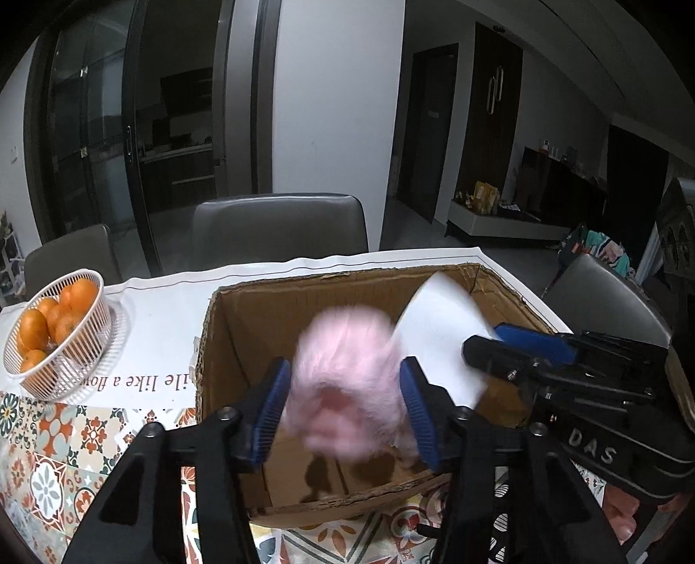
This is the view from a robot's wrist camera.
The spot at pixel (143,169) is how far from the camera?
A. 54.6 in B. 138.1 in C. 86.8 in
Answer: C
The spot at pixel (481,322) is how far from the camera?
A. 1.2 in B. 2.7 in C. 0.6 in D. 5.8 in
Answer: D
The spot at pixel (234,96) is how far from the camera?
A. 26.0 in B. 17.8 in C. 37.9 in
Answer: C
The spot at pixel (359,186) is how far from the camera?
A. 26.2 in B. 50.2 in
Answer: B
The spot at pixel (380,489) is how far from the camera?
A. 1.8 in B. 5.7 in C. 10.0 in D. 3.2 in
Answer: D
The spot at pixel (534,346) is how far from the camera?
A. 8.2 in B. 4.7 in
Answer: B
